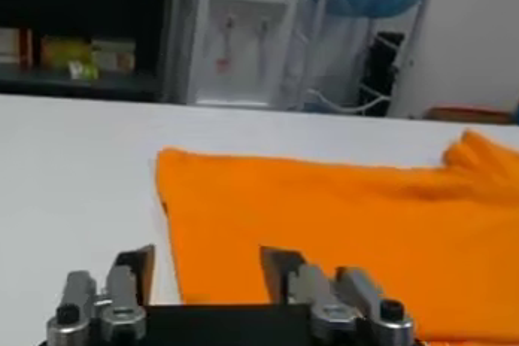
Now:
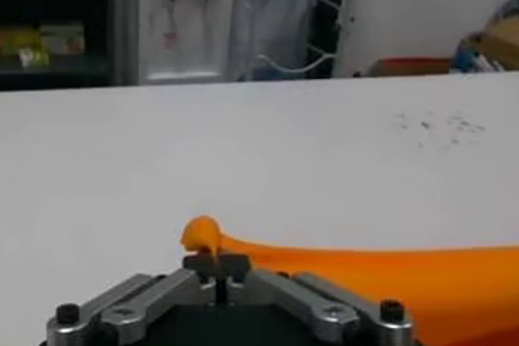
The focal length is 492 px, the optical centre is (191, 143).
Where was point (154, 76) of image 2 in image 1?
[203, 101]
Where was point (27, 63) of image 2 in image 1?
[76, 76]
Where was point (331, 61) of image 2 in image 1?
[386, 104]
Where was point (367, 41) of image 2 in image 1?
[423, 86]
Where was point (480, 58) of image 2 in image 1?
out of view
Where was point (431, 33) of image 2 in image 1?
[491, 85]
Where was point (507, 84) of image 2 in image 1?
out of view
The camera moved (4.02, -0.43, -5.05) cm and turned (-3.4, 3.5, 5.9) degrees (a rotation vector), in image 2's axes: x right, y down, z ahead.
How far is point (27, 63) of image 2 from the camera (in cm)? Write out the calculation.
Match in image 1: (76, 76)
Lens distortion: small
Corrected for the turn = (76, 76) rotated by (3.4, -3.5, -5.9) degrees = (35, 59)
Disparity in x = 35 - 27 = 8 px, too small to triangulate
Depth ≈ 153.4 cm
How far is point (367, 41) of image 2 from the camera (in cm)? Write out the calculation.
Match in image 1: (423, 86)
Lens distortion: small
Corrected for the turn = (423, 86) rotated by (3.4, -3.5, -5.9) degrees = (381, 36)
Disparity in x = 381 - 367 = 14 px
Pixels from centre = 381 - 191 = 190 px
Depth = (focal length * move right - pixels from centre * move ahead) / disparity = (492 * 4.02 - 190 * (-5.05)) / 14 = (1977.84 - (-959.5)) / 14 = 2937.34 / 14 = 209.8 cm
